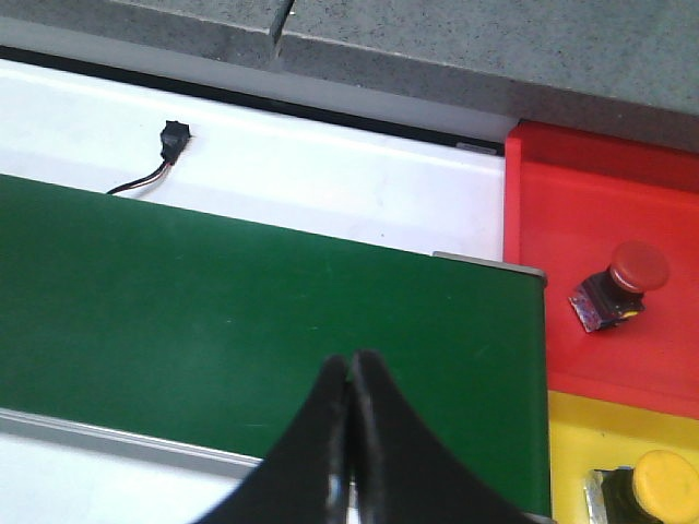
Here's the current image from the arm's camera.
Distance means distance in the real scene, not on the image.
How far is point <19, 40> away from point <80, 42>? Around 7 cm.
Point <19, 40>: less than 28 cm from camera? Write 1 for yes and 0 for no. 0
If you measured straight from point <680, 399> to point <390, 353> with a ruler, what would you get? 21 cm
Point <558, 166> or point <390, 353>, farther from camera? Point <558, 166>, I'd say.
Point <563, 447> further away than point <80, 42>? Write 1 for yes and 0 for no. 0
Would point <680, 399> be farther from the viewpoint than point <138, 419>? Write 1 for yes and 0 for no. 1
In three-dimensional space, how far apart are point <558, 166> and point <138, 419>? approx 42 cm
